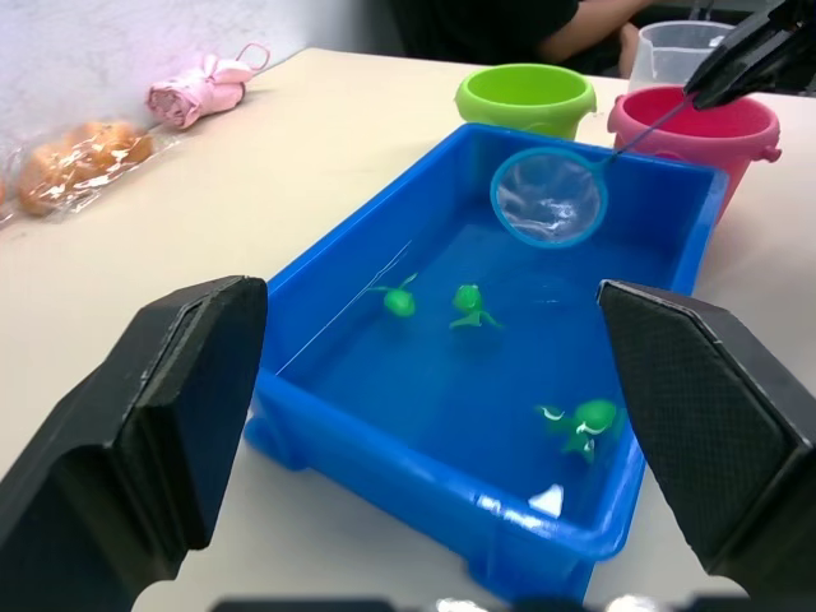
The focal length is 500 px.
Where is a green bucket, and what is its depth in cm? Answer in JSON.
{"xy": [528, 109], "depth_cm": 35.6}
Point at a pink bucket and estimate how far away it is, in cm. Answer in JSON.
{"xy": [737, 134], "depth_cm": 31.2}
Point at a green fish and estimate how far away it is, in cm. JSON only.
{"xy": [468, 296], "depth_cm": 31.5}
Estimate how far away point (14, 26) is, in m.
0.483
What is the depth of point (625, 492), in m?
0.165
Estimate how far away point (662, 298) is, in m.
0.080
